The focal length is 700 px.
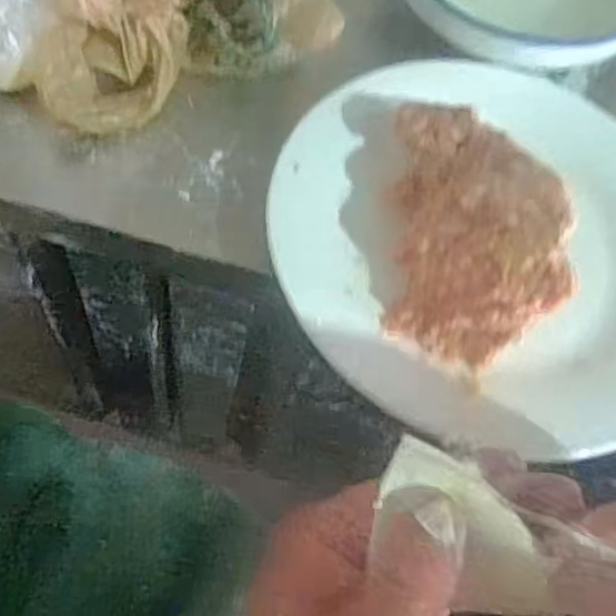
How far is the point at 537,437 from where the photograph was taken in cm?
34.1

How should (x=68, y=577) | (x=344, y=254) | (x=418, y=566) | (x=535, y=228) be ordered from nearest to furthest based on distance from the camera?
(x=418, y=566)
(x=535, y=228)
(x=344, y=254)
(x=68, y=577)

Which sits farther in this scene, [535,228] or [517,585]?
[535,228]

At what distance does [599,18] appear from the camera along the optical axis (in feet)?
1.558

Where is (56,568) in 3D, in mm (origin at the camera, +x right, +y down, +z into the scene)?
(-193, 196, 529)

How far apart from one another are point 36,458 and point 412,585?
0.431m

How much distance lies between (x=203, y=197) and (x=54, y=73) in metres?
0.106

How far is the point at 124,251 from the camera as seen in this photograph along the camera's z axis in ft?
1.394

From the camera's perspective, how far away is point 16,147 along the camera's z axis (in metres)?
0.375

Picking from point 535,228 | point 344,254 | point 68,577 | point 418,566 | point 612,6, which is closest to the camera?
point 418,566

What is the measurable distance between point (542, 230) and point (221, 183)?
16.5 centimetres

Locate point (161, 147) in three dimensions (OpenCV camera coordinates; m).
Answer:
(-0.085, -0.093, 0.386)

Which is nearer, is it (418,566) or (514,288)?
(418,566)

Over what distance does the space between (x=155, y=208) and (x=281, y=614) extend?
0.214 m

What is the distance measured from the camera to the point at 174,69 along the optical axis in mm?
389

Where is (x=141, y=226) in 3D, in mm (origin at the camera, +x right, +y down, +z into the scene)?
(-91, -44, 367)

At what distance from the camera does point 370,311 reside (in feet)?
1.167

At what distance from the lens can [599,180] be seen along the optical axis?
1.332 ft

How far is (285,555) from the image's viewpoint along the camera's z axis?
9.89 inches

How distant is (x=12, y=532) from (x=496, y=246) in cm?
42.2

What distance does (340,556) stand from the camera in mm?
252

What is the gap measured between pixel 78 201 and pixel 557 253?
24.2 centimetres
